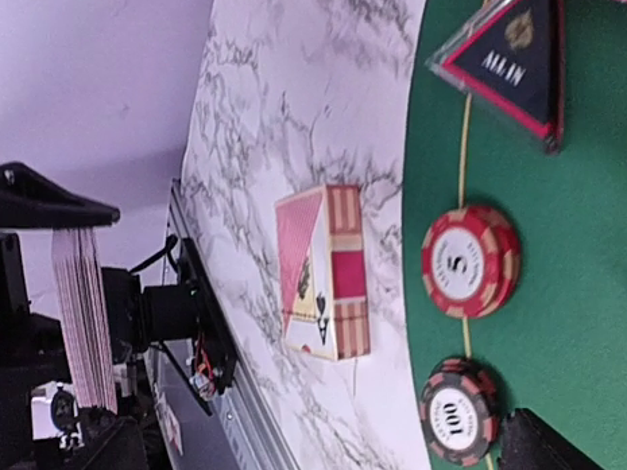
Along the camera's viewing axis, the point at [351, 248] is 23.7 cm out.
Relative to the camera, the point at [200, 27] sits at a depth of 53.3 cm.
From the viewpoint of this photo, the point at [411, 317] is 20.5 cm away.
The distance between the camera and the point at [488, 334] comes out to 16.5 cm.
